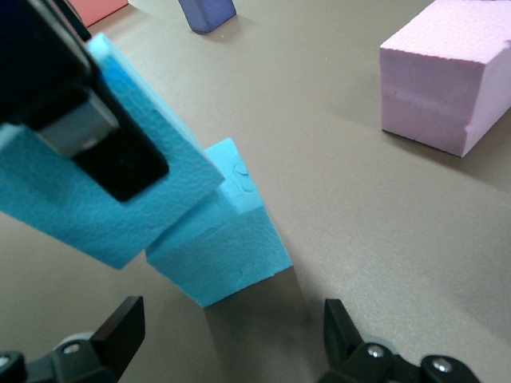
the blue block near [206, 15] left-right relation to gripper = Left.
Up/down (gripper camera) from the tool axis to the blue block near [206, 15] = Up.
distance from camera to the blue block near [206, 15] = 46.4 centimeters.
